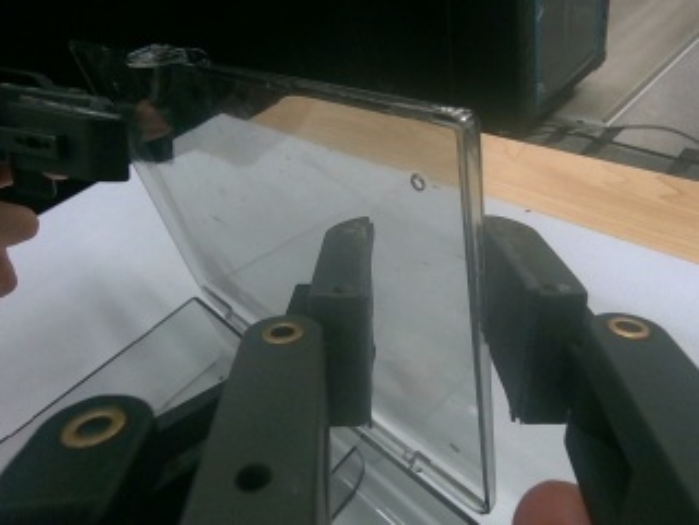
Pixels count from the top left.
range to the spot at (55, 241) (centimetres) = 43.7
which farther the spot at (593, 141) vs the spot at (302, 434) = spot at (593, 141)
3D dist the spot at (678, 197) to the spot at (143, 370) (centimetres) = 34.7
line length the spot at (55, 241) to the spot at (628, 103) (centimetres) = 176.6
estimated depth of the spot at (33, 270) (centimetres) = 41.1
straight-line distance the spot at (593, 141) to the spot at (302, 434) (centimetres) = 167.7
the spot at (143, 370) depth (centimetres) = 24.9
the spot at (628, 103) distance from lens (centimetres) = 157.9
